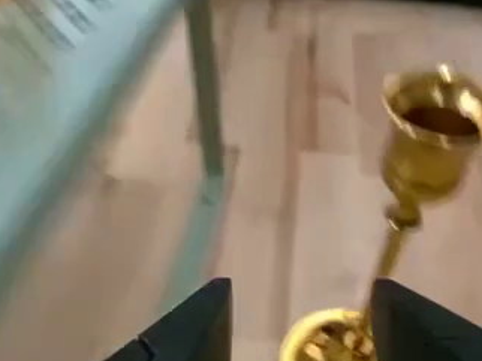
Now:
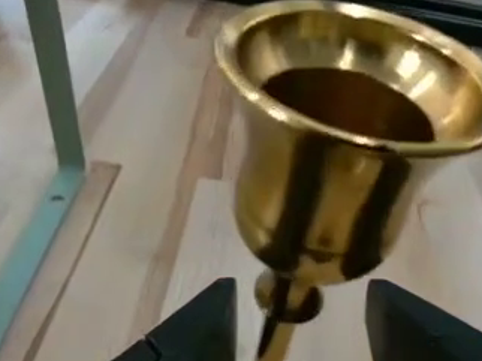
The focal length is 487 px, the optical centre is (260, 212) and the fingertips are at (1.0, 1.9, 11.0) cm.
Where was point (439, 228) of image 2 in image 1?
out of view
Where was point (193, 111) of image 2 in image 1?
[284, 97]
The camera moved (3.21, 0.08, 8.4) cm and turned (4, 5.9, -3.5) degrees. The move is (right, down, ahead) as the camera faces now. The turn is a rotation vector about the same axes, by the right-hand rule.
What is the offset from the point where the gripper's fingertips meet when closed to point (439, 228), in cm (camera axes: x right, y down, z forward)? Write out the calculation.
Match in image 1: out of view, so can't triangulate
Estimated depth: about 30.0 cm
Right of the camera = (x - centre x) * depth / focal length = (439 - 260) * 30.0 / 487 = 11.0 cm
Down from the camera = (y - centre y) * depth / focal length = (228 - 212) * 30.0 / 487 = 1.0 cm
From the fingertips = (right, down, depth) - fingertips = (11.0, 1.0, 30.0) - (1.0, 1.9, 11.0) = (10.0, -0.9, 19.0) cm
Would the fingertips close on that exact spot? no
